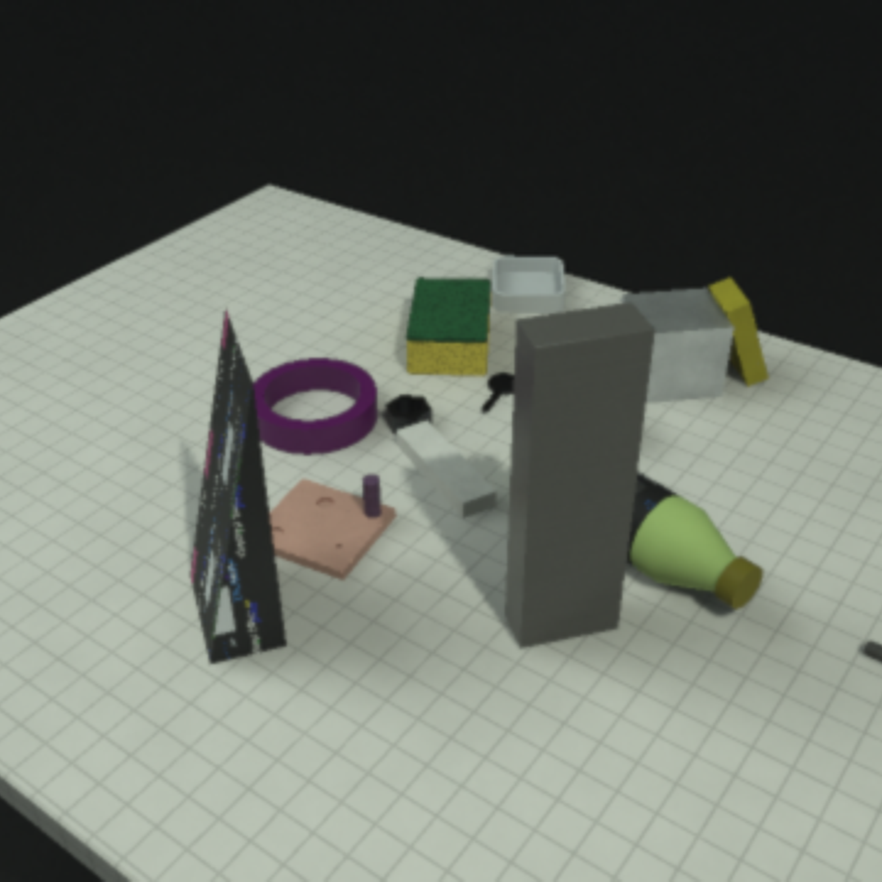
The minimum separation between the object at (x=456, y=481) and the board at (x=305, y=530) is 39 mm.
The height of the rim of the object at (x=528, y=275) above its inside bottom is 15 mm.
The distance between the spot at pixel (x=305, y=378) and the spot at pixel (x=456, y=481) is 184 mm.
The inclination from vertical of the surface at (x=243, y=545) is 0°.
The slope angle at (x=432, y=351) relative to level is 89°.
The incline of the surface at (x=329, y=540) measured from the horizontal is 0°.
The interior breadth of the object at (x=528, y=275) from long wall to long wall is 59 mm.
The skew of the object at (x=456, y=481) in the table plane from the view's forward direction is 29°.
